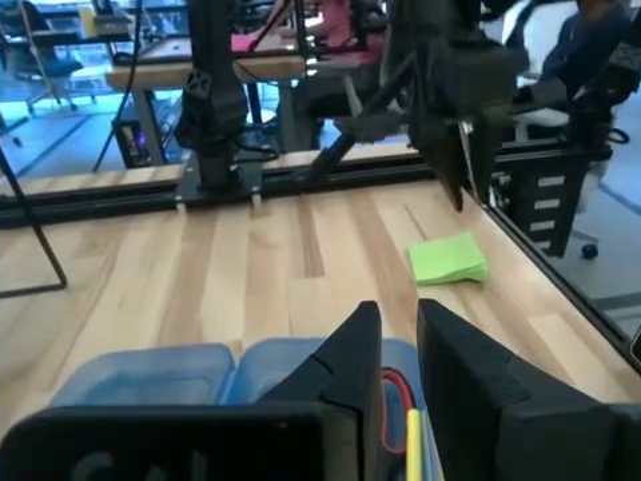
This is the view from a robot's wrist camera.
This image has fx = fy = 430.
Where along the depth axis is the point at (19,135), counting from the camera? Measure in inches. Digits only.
139.8
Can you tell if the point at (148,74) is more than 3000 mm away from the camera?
no
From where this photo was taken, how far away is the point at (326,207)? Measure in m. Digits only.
0.622
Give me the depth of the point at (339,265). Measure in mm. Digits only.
497
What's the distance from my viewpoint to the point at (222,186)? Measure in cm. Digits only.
64.8
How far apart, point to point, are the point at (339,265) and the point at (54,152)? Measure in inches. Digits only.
130.2
